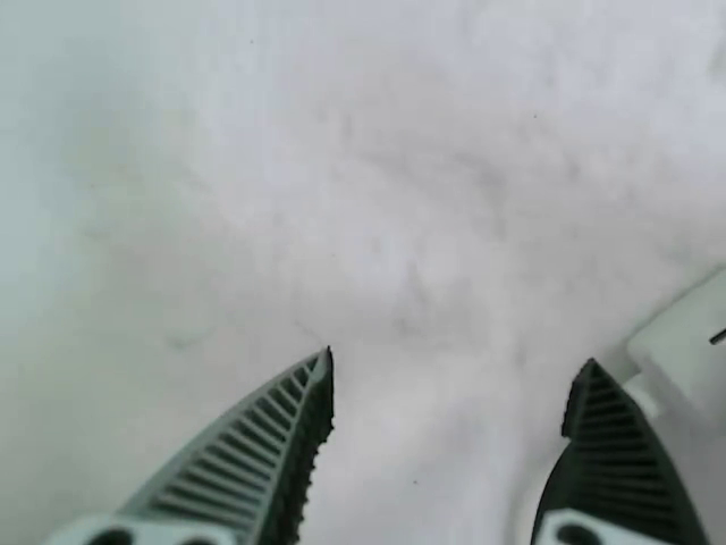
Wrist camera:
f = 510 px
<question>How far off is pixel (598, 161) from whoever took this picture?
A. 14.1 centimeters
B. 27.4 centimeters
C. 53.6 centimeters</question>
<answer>A. 14.1 centimeters</answer>
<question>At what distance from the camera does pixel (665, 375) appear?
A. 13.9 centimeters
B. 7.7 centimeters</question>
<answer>A. 13.9 centimeters</answer>
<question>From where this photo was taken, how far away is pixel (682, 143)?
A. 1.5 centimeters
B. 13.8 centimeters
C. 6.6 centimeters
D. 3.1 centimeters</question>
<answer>B. 13.8 centimeters</answer>
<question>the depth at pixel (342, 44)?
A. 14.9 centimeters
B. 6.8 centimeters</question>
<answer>A. 14.9 centimeters</answer>
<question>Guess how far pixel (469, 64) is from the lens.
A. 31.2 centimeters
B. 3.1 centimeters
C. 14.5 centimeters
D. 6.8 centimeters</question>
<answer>C. 14.5 centimeters</answer>
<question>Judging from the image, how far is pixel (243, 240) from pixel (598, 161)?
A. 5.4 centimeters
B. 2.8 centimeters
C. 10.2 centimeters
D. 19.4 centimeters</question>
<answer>C. 10.2 centimeters</answer>
